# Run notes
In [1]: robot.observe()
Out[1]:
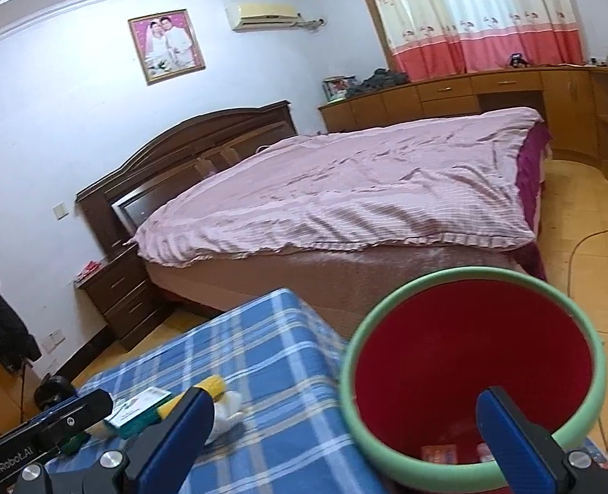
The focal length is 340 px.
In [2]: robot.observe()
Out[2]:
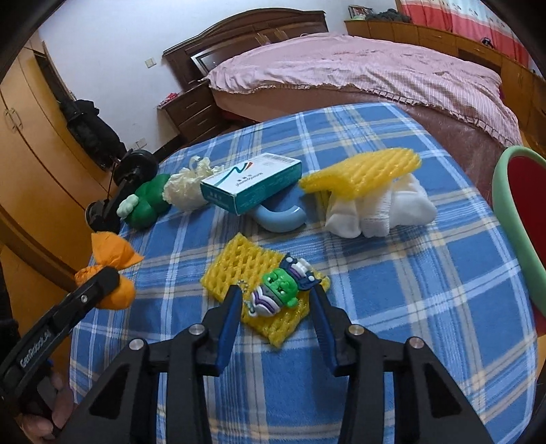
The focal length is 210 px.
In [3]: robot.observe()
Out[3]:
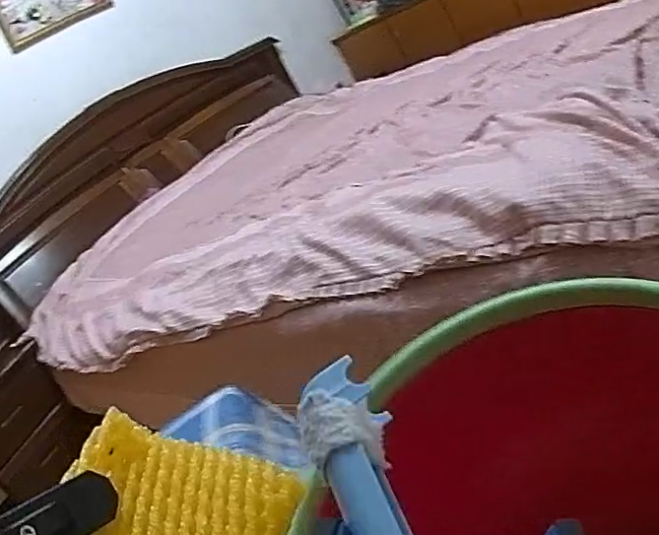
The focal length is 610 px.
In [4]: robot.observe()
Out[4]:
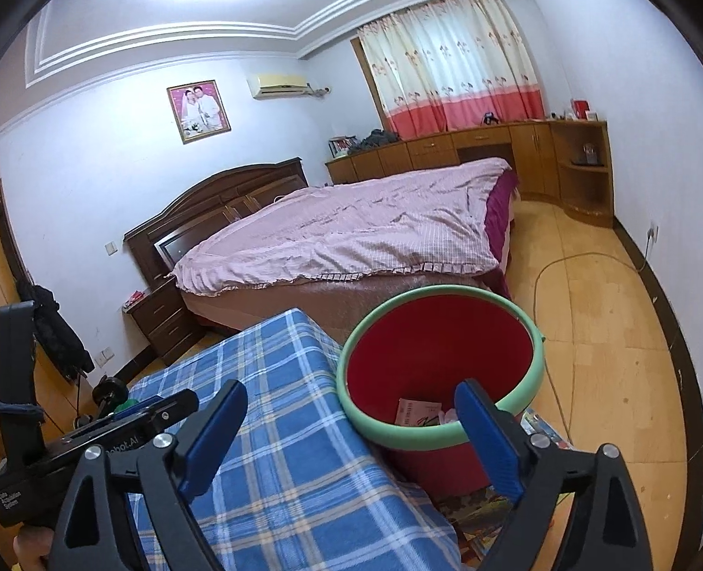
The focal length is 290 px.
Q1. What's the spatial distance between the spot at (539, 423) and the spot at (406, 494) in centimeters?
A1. About 31.1 centimetres apart.

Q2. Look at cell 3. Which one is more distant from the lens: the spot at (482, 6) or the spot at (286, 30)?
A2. Farther: the spot at (286, 30)

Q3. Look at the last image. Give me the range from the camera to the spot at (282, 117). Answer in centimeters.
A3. Close to 290.5 centimetres.

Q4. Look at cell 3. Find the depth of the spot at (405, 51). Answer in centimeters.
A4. The spot at (405, 51) sits about 328.9 centimetres away.

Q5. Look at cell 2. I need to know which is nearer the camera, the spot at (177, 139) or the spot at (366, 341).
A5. Looks like the spot at (366, 341).

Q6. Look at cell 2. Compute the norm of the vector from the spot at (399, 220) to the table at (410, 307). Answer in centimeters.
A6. ~5.9 centimetres

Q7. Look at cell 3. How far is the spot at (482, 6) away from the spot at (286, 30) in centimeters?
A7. Approximately 110.4 centimetres.

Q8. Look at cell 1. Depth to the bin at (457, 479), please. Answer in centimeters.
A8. Around 15.2 centimetres.

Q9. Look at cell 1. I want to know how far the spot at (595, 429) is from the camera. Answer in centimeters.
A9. Roughly 49.1 centimetres.

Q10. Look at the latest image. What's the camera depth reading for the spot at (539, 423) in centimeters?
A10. Around 37.7 centimetres.

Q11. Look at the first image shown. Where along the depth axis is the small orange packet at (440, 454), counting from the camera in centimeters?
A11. 34.3 centimetres, roughly.

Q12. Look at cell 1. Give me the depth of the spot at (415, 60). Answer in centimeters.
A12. That's 273.1 centimetres.

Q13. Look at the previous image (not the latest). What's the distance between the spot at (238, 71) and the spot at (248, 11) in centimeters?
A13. Best guess: 43.9 centimetres.

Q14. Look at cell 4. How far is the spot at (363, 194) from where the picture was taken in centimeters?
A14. Roughly 188.7 centimetres from the viewpoint.

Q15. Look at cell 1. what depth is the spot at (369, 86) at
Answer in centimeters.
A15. The depth is 303.1 centimetres.

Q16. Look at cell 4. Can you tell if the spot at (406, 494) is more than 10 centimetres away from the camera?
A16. Yes

